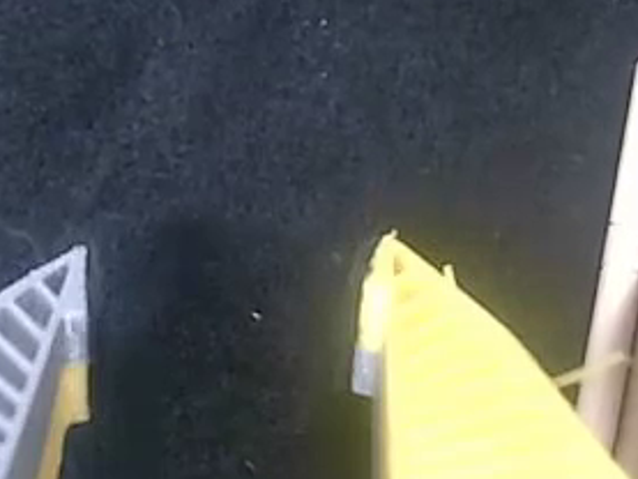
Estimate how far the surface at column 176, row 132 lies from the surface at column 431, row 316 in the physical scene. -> 4.8cm
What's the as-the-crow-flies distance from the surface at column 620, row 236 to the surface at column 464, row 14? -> 3.9cm
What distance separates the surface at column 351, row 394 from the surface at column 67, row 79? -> 6.1cm
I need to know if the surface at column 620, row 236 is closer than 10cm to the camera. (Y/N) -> N
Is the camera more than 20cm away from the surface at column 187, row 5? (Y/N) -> N
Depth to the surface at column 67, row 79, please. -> 14.4cm
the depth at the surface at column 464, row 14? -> 15.4cm
